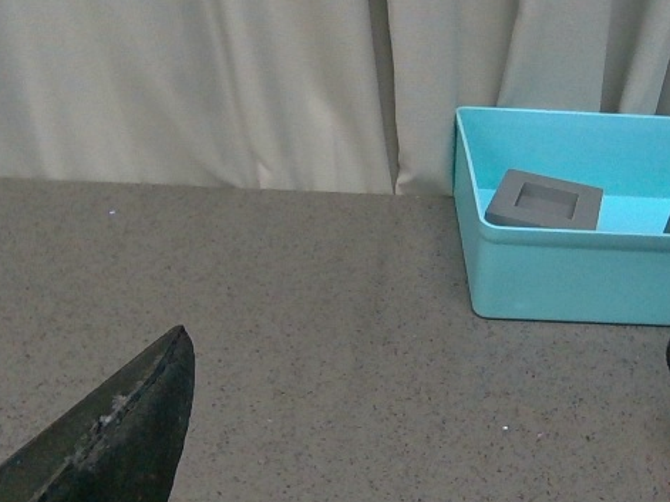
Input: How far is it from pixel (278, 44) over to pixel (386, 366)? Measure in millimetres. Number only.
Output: 348
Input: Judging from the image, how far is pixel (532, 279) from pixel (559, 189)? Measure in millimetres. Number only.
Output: 108
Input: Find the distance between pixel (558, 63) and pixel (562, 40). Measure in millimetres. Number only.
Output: 25
